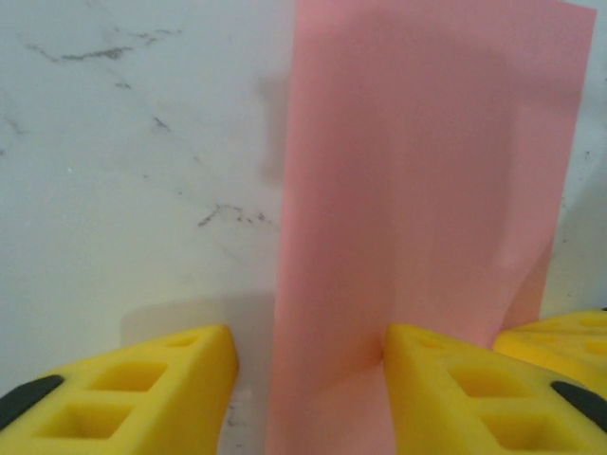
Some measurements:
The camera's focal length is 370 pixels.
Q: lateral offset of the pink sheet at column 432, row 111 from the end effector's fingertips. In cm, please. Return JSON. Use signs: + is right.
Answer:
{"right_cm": 3.3}
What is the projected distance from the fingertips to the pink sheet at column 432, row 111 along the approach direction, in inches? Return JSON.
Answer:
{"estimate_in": 1.3}
